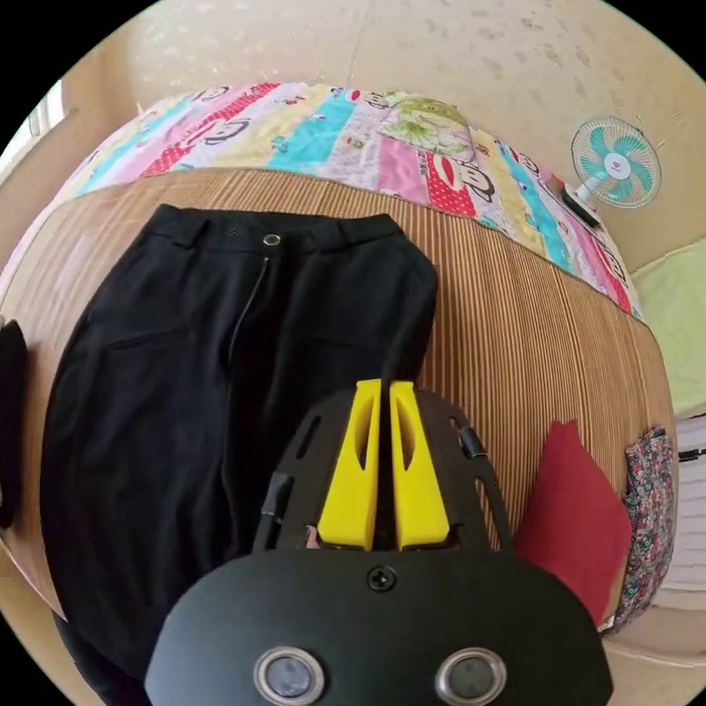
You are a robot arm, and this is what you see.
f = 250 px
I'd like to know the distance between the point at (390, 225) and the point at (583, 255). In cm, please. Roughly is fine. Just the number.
70

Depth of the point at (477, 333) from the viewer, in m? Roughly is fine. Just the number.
0.32

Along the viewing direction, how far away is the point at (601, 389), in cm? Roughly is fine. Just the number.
35

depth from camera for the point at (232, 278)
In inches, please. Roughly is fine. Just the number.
10

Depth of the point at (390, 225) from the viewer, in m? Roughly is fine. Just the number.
0.35

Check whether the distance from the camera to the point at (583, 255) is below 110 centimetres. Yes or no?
Yes

